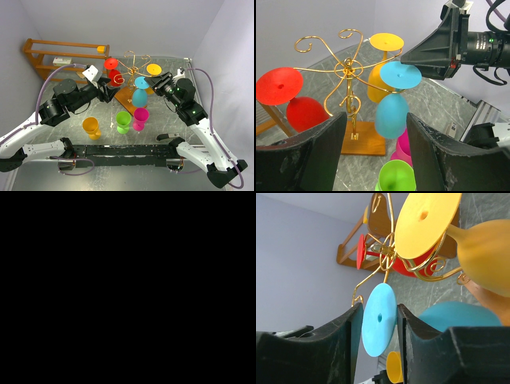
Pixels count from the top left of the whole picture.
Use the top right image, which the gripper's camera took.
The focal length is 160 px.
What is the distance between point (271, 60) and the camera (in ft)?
2.009

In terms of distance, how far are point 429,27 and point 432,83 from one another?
0.262 m

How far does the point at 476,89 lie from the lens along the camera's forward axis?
72.2cm

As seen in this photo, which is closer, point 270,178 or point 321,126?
point 270,178

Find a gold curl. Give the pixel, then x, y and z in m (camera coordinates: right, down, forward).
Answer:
[395, 92], at (0.024, -0.007, 0.275)

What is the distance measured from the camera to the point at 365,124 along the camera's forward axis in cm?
56.8

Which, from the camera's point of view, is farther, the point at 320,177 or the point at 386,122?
the point at 386,122

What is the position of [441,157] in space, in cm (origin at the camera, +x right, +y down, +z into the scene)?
(2.7, 2.8, 7.0)

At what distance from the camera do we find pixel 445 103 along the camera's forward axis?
700 millimetres

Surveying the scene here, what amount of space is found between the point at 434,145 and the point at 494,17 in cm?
65.6

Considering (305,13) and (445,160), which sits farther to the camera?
(305,13)

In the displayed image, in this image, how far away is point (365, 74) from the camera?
76.2 cm

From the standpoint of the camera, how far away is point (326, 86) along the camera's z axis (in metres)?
0.687

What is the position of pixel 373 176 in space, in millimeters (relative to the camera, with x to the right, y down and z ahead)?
(-28, 249, 482)

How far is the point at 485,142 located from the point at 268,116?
685 millimetres

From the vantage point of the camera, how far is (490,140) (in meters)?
0.435

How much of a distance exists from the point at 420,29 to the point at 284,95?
681mm

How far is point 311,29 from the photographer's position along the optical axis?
2.169ft
